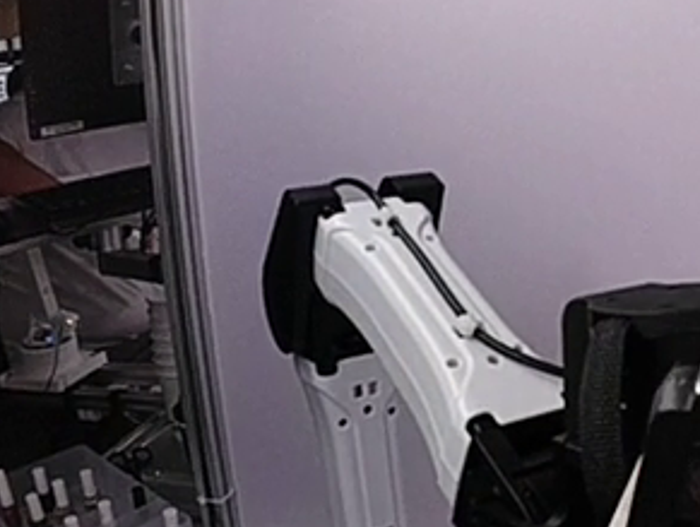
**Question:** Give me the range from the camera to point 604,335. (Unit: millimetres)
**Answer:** 243 mm.

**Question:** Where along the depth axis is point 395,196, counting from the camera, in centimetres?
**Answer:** 49.7 cm.

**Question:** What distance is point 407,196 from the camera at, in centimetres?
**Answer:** 48.6 cm.

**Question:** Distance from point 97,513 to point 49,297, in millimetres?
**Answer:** 612 mm.

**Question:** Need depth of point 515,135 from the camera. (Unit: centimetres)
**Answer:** 69.1 cm.

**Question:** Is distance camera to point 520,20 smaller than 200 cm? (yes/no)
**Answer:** Yes.

